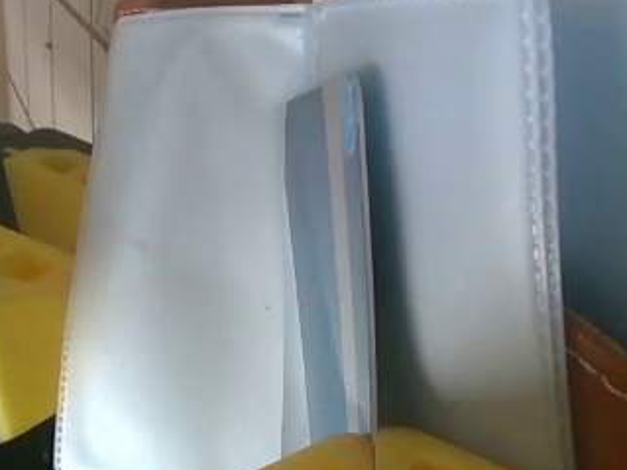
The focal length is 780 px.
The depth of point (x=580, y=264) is 83 mm.
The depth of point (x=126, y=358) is 156 mm.
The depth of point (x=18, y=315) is 158 mm.
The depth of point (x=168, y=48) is 154 mm.
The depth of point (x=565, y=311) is 81 mm.
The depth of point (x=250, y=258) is 146 mm.
